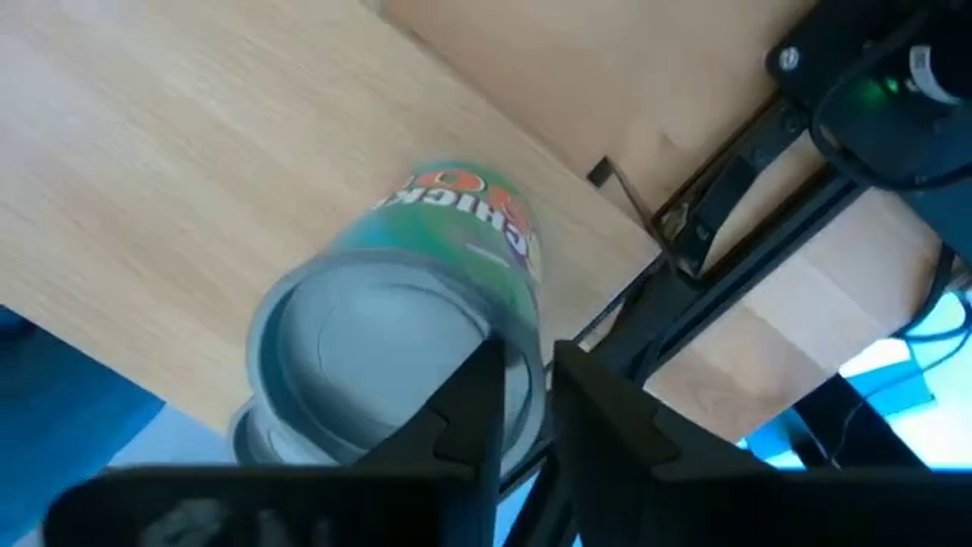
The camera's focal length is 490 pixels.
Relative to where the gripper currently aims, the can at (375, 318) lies 36 mm to the left and 5 mm up.
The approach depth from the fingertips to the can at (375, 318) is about 7 mm.
